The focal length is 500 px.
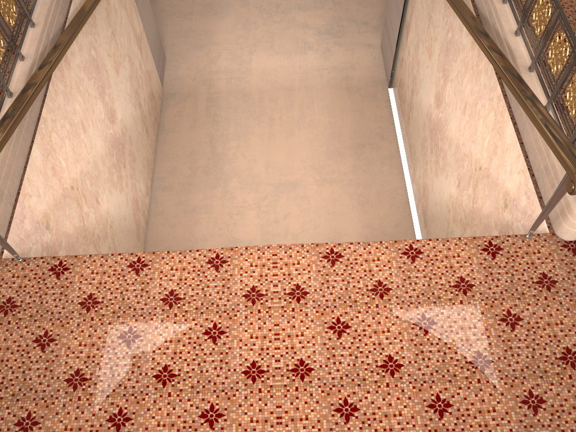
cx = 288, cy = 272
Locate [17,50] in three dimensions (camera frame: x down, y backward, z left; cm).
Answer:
(-187, -416, 227)

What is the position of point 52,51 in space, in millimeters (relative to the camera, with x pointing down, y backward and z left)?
(-1920, -4298, 2046)

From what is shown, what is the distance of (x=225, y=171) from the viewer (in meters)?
7.76

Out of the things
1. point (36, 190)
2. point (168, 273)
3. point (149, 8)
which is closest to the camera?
point (168, 273)

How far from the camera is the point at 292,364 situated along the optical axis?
317 centimetres

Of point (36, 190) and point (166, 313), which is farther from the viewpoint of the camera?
point (36, 190)

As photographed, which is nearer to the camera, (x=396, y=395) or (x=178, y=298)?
(x=396, y=395)

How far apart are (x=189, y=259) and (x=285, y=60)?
657cm

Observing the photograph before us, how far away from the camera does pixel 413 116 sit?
7206mm

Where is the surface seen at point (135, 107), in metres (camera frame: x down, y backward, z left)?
(-2.33, -7.00, 2.16)

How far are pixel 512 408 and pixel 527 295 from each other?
0.80 metres

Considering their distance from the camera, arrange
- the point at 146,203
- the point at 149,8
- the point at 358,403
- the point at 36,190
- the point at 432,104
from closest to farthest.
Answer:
the point at 358,403 < the point at 36,190 < the point at 432,104 < the point at 146,203 < the point at 149,8

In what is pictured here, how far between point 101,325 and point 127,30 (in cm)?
514

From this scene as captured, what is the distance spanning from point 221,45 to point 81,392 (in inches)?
307

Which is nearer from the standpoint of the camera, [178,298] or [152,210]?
[178,298]

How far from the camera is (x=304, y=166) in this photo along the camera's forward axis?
775 cm

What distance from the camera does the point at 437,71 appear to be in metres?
6.00

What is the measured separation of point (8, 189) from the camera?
3.77 m

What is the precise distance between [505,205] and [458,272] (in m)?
1.23

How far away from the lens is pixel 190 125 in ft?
27.0

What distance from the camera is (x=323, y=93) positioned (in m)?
8.50

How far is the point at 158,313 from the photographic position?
3.37 m

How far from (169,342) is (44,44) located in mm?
3122
